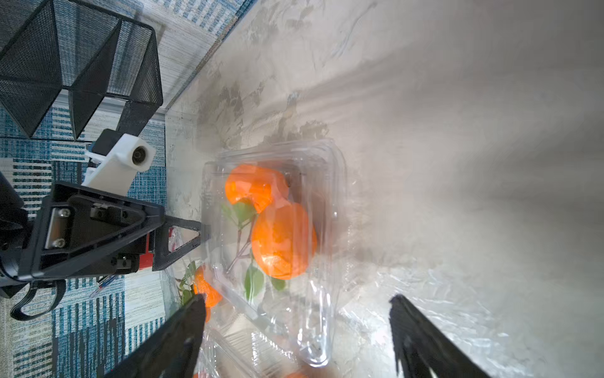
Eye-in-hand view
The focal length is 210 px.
(1) What's the horizontal offset of the orange near (284, 247) from the tool tip in this view?
Solution: left by 14 mm
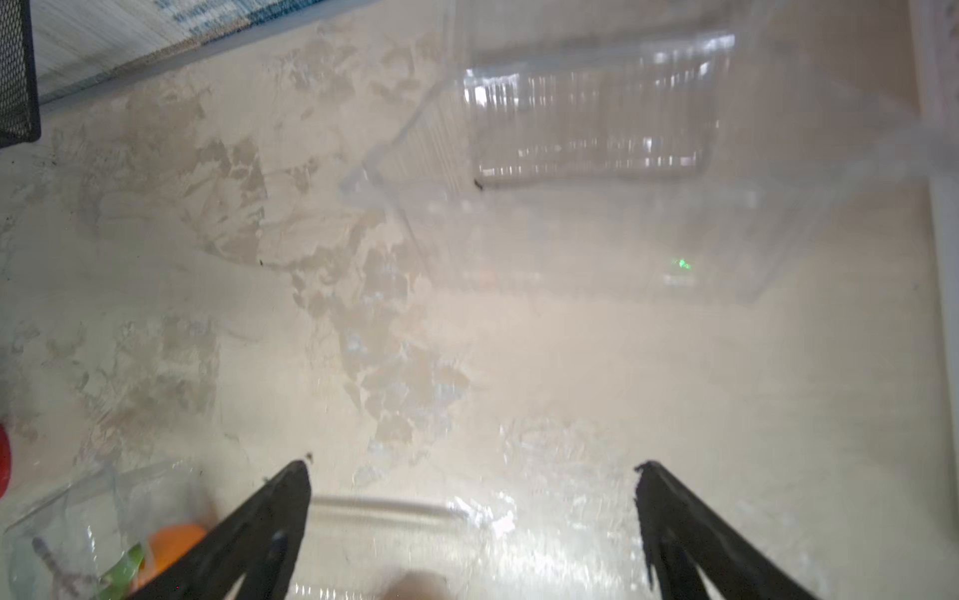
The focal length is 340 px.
(2) What's the horizontal offset of the orange from the tool tip in this view?
Solution: left by 234 mm
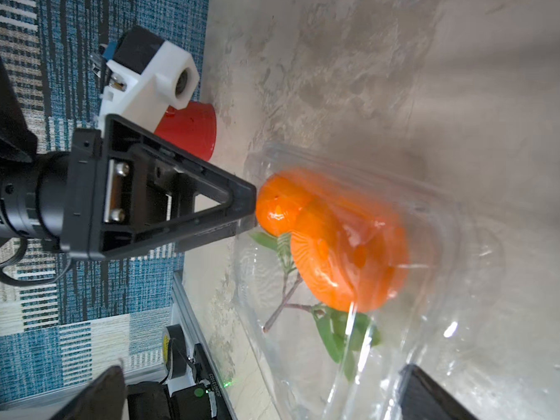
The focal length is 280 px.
(3) What's the horizontal offset of the red cup from the tool tip in this view?
Solution: left by 107 mm
